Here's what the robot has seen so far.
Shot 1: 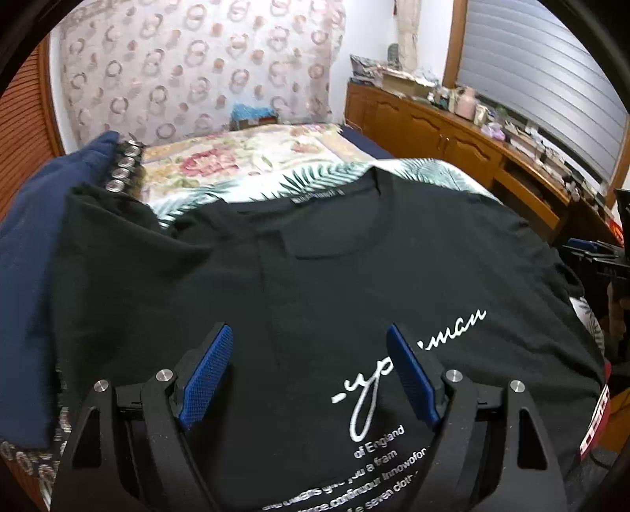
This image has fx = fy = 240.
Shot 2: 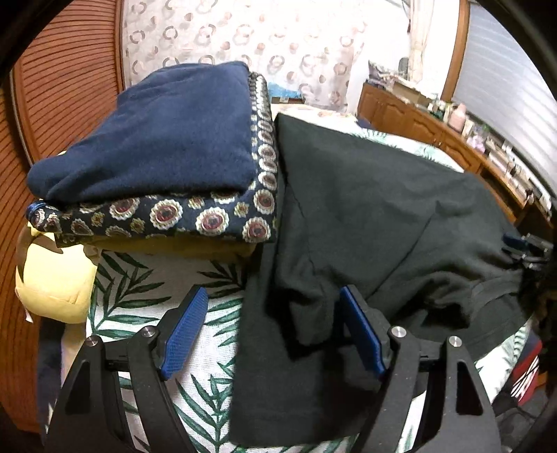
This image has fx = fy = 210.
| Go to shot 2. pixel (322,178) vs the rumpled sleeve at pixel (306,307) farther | pixel (322,178) |
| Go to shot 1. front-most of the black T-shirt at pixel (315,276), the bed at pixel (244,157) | the black T-shirt |
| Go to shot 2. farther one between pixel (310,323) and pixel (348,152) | pixel (348,152) |
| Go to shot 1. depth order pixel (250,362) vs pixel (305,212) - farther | pixel (305,212) |
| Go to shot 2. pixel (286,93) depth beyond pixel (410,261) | 1426 millimeters |
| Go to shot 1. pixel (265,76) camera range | 1368 millimeters |
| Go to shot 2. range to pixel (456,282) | 106 millimeters |
